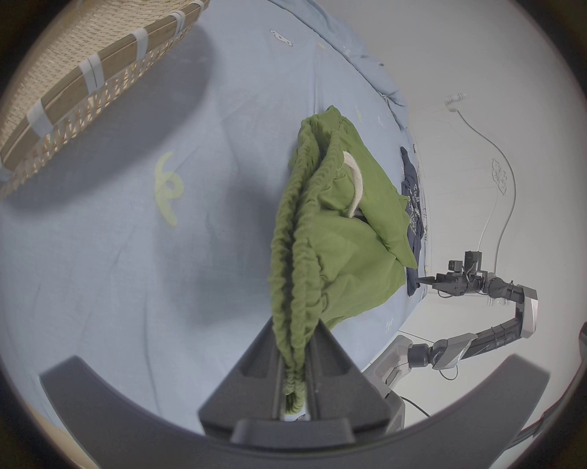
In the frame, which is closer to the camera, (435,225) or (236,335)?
(236,335)

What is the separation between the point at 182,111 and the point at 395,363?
69.5 centimetres

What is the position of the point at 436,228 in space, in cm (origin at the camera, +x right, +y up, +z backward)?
(87.2, 3.7, -76.6)

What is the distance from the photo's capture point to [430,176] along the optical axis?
2.657ft

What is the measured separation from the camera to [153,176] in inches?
3.33

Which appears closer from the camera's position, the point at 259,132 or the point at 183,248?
the point at 183,248

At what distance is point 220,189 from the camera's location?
117 millimetres

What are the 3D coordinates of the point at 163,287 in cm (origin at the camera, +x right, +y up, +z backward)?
(-9.1, -3.7, -8.7)

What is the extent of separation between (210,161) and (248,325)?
14.2 cm

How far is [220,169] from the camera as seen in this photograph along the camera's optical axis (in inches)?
4.61

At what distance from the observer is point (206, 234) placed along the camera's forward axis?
110mm

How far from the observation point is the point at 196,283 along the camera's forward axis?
0.102 metres

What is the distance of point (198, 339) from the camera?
0.318ft

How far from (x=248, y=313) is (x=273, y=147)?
0.535 ft

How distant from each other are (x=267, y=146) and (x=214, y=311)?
15.9 cm

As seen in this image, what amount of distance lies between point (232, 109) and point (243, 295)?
173mm

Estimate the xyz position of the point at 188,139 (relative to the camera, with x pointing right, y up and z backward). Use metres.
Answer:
(-0.084, 0.075, -0.099)

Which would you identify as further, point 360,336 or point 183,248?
point 360,336

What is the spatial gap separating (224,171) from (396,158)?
0.624 metres

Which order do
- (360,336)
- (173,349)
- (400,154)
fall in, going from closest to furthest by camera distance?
1. (173,349)
2. (360,336)
3. (400,154)

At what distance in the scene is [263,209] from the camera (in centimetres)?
14.2

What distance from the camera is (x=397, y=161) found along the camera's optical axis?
0.500 meters

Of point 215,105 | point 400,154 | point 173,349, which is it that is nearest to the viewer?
point 173,349
